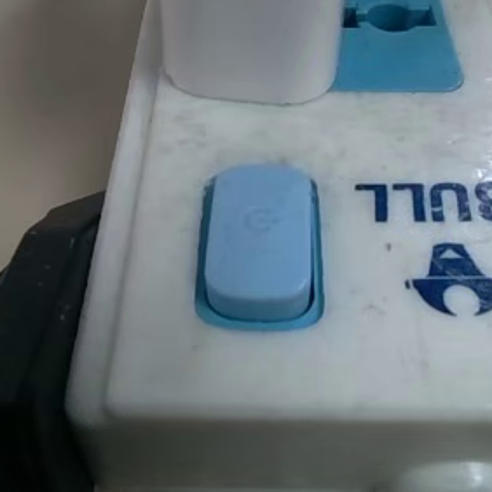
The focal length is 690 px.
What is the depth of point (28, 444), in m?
0.062
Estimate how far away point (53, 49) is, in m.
0.127
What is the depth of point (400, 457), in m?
0.067
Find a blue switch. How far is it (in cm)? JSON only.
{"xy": [259, 281], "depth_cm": 6.8}
